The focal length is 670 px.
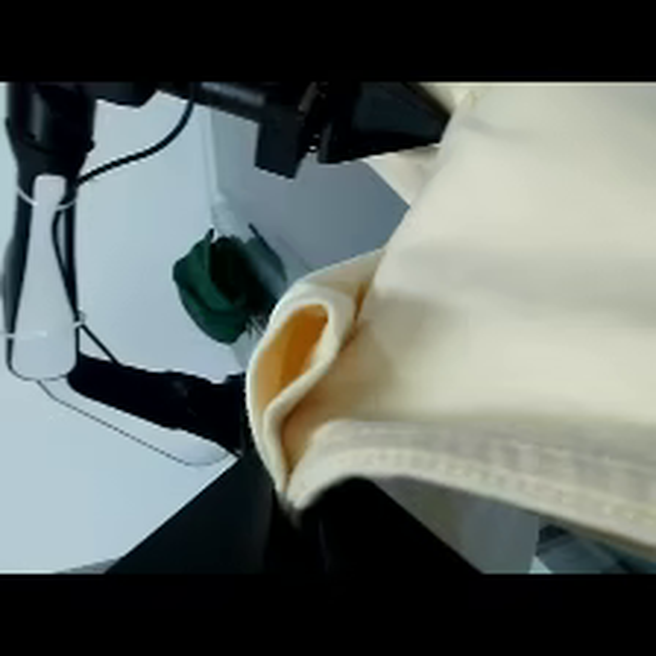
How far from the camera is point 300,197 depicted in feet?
2.488

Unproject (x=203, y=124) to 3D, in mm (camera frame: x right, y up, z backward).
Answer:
(-135, 399, -1115)

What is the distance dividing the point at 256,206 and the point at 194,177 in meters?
0.250

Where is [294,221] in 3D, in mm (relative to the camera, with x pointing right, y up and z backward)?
(11, 170, -793)

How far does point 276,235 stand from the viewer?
2.875ft

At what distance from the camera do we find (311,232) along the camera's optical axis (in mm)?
744

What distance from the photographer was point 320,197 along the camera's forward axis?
69.6 cm

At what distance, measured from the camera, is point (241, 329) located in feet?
3.541

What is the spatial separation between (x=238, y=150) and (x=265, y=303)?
223 millimetres

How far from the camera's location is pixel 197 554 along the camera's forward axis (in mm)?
105

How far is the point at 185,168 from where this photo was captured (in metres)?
1.131

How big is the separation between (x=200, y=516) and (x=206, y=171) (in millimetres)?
1086

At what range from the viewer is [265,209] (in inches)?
35.39

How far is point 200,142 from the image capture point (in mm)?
1122

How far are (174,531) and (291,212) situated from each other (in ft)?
2.340

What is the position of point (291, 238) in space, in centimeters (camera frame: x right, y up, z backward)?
(0.8, 15.3, -81.6)

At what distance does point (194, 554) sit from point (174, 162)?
3.590 ft
